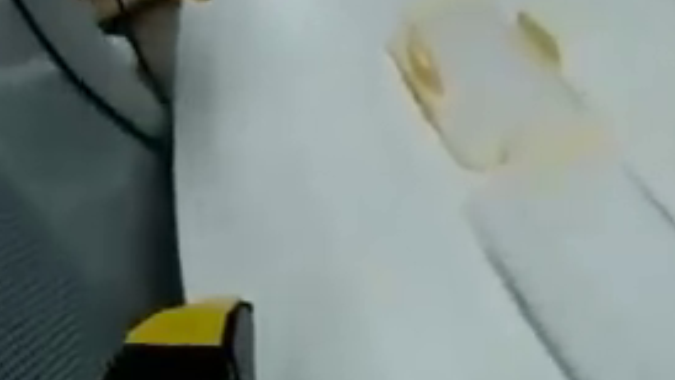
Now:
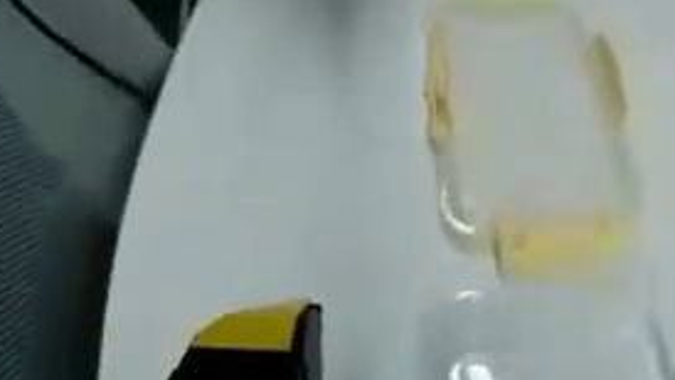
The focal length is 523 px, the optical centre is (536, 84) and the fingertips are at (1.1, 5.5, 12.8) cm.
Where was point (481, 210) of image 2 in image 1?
[485, 159]
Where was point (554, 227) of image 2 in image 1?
[539, 142]
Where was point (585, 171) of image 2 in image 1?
[547, 106]
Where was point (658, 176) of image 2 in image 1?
[608, 104]
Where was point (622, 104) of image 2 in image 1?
[555, 55]
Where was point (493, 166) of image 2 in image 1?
[482, 118]
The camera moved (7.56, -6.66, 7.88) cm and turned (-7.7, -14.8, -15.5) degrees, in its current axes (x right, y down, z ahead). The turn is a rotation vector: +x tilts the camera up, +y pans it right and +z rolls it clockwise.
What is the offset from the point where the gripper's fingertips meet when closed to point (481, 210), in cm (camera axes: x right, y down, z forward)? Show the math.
Match in image 1: (485, 159)
Lens distortion: small
With the camera's turn undone = (485, 159) rotated by (7.7, 14.8, 15.5) degrees = (611, 91)
Shift in x = 611 - 481 = 130 px
Pixels from centre = 611 - 536 = 75 px
Depth = (focal length × move right - pixels from centre × move ahead) / shift = (523 × 7.56 - 75 × 7.88) / 130 = (3953.88 - 591) / 130 = 3362.88 / 130 = 25.9 cm
Right of the camera ≈ -2.8 cm
Down from the camera ≈ 6.4 cm
Offset = (right, down, depth) - fingertips = (-2.8, 6.4, 25.9) - (1.1, 5.5, 12.8) = (-3.9, 0.9, 13.1) cm
Between the fingers? no
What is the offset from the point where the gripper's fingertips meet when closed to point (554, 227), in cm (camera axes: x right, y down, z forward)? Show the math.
Match in image 1: (539, 142)
Lens distortion: small
With the camera's turn undone = (539, 142) rotated by (7.7, 14.8, 15.5) degrees = (669, 90)
Shift in y = 90 - 227 = -137 px
Pixels from centre = 90 - 84 = 6 px
Depth = (focal length × move down - pixels from centre × move ahead) / shift = (523 × (-6.66) - 6 × 7.88) / (-137) = (-3483.18 - 47.28) / (-137) = -3530.46 / (-137) = 25.8 cm
Right of the camera ≈ 0.9 cm
Down from the camera ≈ 7.3 cm
Offset = (right, down, depth) - fingertips = (0.9, 7.3, 25.8) - (1.1, 5.5, 12.8) = (-0.2, 1.8, 13.0) cm
Between the fingers? no
